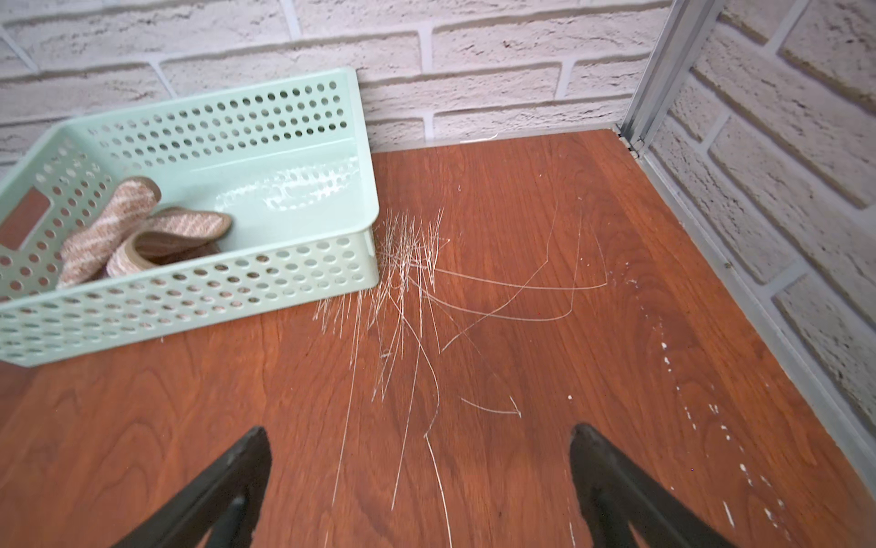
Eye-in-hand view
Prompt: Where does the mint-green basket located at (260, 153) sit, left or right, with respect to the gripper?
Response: Left.

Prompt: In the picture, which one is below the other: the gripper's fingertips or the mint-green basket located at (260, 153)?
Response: The gripper's fingertips.

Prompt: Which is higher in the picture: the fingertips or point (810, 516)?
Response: The fingertips.

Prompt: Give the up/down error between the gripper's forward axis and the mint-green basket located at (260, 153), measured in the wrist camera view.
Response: Up 36 millimeters.

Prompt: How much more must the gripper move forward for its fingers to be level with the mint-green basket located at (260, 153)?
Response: 361 millimeters.

